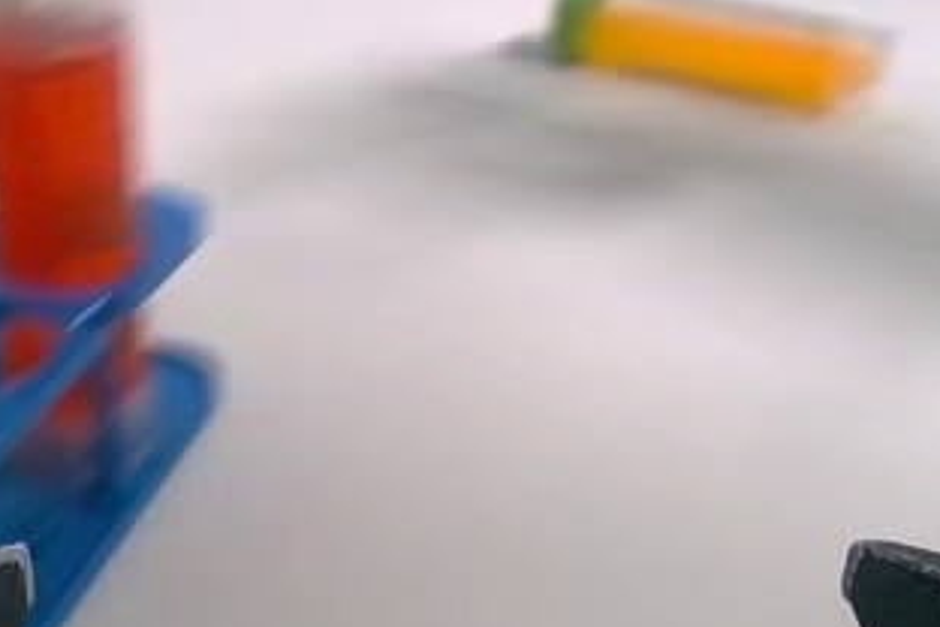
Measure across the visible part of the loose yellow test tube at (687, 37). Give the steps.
Actual size ≈ 11.4 cm
Opposite edges: (556, 6), (873, 82)
Size in the image = sqrt((873 - 556)^2 + (82 - 6)^2) = 326 px
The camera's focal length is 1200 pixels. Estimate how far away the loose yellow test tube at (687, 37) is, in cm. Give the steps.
Distance from the camera = focal length * actual size / size in the image = 1200 * 11.4 / 326 = 42.0 cm
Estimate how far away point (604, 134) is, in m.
0.39
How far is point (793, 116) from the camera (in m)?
0.41
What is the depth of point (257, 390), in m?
0.26
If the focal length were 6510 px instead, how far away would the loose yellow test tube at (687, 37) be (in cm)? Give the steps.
Distance from the camera = focal length * actual size / size in the image = 6510 * 11.4 / 326 = 227.7 cm
